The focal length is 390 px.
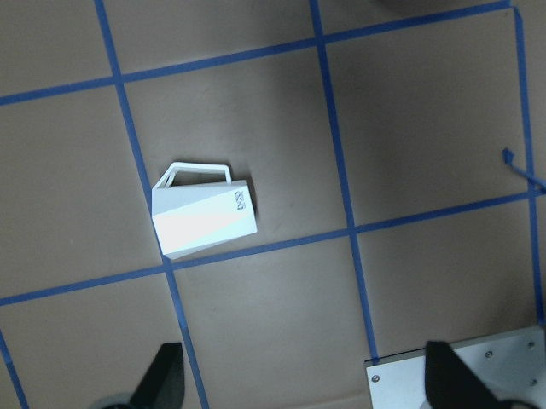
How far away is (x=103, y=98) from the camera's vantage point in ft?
1.515

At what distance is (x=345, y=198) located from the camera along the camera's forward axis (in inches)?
19.78

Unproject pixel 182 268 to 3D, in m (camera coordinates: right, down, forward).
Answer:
(-0.121, 0.084, 0.508)

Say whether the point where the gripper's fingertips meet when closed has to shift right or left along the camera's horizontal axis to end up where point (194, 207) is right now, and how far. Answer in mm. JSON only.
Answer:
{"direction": "left", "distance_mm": 100}

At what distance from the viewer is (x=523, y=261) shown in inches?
20.99

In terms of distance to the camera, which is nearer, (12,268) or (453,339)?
(12,268)

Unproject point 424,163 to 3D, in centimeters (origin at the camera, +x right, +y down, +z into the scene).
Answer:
(18.7, -5.2, 49.9)

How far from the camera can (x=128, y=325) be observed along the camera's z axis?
1.700 ft

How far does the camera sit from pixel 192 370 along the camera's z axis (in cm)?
53.6

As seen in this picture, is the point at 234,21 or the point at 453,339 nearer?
the point at 234,21

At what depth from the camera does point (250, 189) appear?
493 millimetres

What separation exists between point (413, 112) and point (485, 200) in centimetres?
15.3

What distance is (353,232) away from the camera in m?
0.511

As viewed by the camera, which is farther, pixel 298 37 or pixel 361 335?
pixel 361 335

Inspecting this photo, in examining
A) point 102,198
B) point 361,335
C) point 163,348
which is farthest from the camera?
point 361,335

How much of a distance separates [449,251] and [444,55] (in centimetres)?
24.9

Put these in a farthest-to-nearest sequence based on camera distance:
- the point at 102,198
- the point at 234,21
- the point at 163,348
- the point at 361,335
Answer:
the point at 361,335 → the point at 102,198 → the point at 234,21 → the point at 163,348

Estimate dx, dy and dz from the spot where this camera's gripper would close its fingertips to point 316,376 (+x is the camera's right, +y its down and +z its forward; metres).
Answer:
(0.044, 0.182, 0.389)

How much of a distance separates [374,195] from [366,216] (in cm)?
3.0

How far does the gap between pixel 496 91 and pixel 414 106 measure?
0.104m

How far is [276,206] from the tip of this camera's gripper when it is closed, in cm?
34.3

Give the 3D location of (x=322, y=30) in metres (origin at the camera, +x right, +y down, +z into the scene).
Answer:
(0.053, -0.203, 0.461)

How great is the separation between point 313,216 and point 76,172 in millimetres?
296

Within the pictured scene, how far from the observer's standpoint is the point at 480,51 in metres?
0.476

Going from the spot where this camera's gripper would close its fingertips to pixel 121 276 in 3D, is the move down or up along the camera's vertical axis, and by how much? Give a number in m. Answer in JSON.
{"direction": "down", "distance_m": 0.034}

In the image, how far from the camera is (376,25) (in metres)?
0.464

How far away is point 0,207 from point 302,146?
376 millimetres
